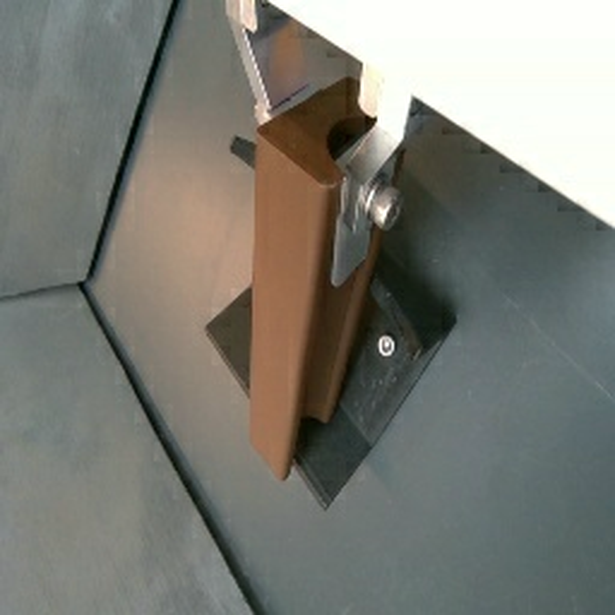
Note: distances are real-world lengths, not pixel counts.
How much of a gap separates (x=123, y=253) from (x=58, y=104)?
10.8 cm

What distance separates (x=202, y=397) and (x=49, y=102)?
0.23 m

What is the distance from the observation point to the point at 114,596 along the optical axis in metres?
0.29

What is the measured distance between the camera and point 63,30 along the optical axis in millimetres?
300

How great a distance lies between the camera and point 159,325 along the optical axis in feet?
1.11

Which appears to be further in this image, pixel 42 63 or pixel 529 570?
pixel 42 63

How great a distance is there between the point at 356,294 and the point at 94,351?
307 mm

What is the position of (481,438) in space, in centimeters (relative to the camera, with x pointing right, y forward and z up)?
(10.0, 20.5, -5.4)

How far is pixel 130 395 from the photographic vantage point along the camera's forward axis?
0.35 m

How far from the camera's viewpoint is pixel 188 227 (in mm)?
313

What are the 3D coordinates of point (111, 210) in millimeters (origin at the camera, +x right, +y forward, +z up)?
(-188, 371, 73)

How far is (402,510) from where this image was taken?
0.760ft

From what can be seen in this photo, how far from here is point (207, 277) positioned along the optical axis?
0.30 metres

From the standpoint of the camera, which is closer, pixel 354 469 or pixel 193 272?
pixel 354 469

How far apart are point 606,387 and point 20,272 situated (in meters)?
0.48

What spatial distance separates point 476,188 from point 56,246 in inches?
14.97

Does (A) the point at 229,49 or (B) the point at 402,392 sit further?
(A) the point at 229,49

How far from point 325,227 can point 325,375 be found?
96 millimetres

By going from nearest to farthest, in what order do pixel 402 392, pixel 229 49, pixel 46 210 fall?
pixel 402 392
pixel 229 49
pixel 46 210

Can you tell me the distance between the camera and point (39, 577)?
11.68 inches

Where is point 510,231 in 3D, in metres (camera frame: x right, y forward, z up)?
(0.108, 0.192, 0.029)

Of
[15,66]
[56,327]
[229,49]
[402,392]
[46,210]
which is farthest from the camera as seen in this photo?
[56,327]

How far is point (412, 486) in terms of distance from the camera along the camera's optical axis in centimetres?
22.7
